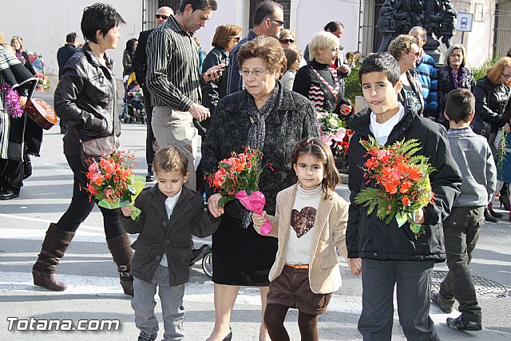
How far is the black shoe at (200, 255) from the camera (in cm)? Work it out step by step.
Opposite edges: (189, 264), (211, 248)
True size across the line of sight ≈ 22.7 cm
Size in the image = sqrt((211 - 189)^2 + (264 - 248)^2) = 27 px
Focal length ≈ 770 px
Depth = focal length * true size / size in the image = 770 * 22.7 / 27 = 647.4 cm
